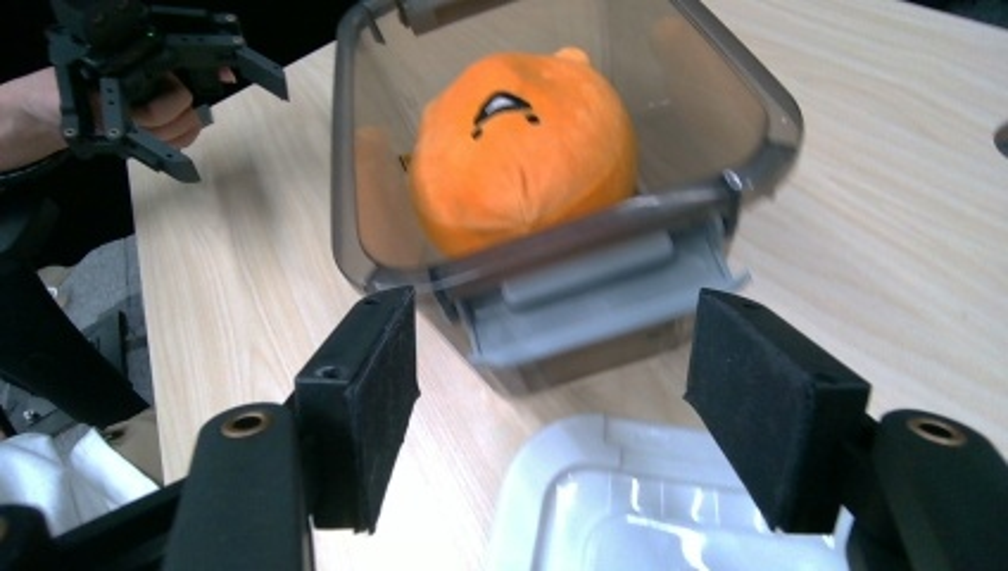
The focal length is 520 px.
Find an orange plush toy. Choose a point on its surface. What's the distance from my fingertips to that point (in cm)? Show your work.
Where the fingertips would meet: at (544, 315), depth ≈ 11.2 cm
Orange plush toy: at (524, 162), depth ≈ 22.4 cm
Ahead = object depth - fingertip depth = 22.4 - 11.2 = 11.2 cm
Right of the fingertips ≈ 0.0 cm
Down from the fingertips ≈ -6.0 cm
Distance = √(ahead² + right² + down²) = √(11.2² + 0.0² + (-6.0)²) = 12.7 cm
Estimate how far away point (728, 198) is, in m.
0.16
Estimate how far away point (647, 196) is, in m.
0.16
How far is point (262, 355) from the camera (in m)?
0.33
